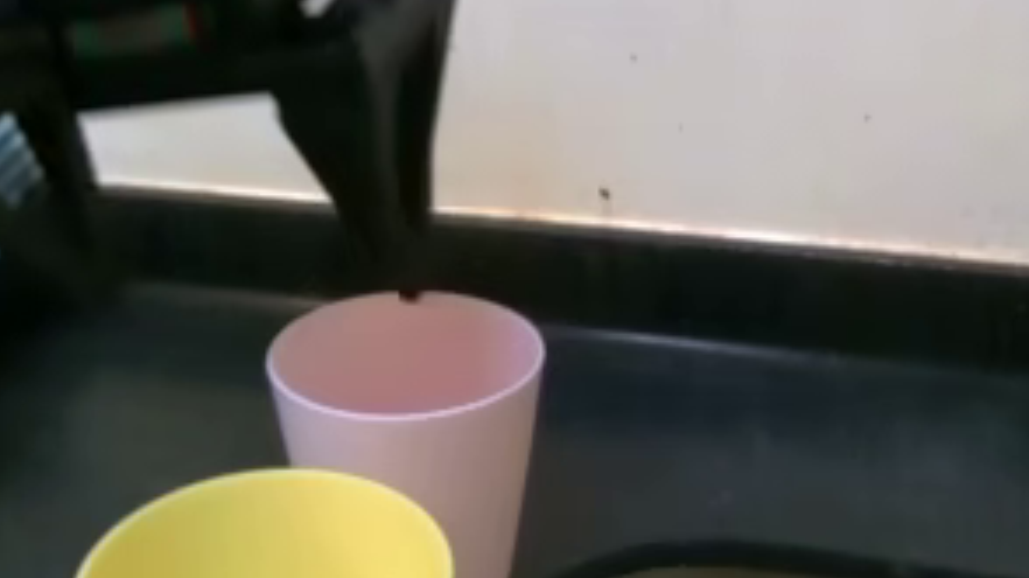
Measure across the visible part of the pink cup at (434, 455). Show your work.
True span ≈ 6.8 cm
Edge pixels: (280, 432), (526, 470)
Apparent span = √((526 - 280)² + (470 - 432)²) = 249 px
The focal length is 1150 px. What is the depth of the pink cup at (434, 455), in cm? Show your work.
Depth = focal length × true span / apparent span = 1150 × 6.8 / 249 = 31.4 cm
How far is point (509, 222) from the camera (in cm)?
49.9
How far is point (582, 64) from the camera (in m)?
0.473
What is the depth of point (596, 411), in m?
0.450
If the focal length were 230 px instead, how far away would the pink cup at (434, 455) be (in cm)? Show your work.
Depth = focal length × true span / apparent span = 230 × 6.8 / 249 = 6.3 cm
